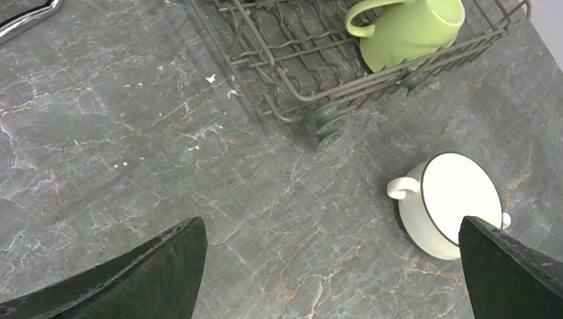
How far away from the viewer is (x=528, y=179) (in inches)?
21.77

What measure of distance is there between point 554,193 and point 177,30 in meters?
0.523

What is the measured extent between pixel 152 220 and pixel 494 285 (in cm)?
30.0

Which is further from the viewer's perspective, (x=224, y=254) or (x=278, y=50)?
(x=278, y=50)

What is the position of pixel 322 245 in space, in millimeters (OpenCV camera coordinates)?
(40, 81, 407)

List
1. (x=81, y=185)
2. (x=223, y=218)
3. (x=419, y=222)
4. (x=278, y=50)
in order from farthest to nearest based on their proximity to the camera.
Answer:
(x=278, y=50) > (x=419, y=222) > (x=223, y=218) > (x=81, y=185)

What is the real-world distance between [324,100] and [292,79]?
4.74 inches

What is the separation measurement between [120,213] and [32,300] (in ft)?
0.920

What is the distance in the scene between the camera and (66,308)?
0.080 meters

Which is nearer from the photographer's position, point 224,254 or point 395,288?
point 224,254

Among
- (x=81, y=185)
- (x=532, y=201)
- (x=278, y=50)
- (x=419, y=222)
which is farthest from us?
(x=532, y=201)

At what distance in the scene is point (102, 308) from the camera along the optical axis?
87 mm

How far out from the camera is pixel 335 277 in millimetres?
398

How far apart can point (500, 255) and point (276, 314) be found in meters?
0.288

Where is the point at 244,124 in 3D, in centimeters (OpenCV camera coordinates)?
(-3.4, -3.3, 42.8)

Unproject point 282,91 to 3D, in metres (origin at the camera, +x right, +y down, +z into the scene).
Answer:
(0.003, -0.071, 0.460)

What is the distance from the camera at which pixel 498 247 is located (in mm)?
106

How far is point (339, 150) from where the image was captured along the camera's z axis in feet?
1.497

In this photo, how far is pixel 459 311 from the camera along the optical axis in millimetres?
431

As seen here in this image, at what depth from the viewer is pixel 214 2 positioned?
0.472 metres

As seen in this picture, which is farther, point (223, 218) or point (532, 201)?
point (532, 201)

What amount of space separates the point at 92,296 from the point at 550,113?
717 mm

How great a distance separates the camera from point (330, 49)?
1.665 feet
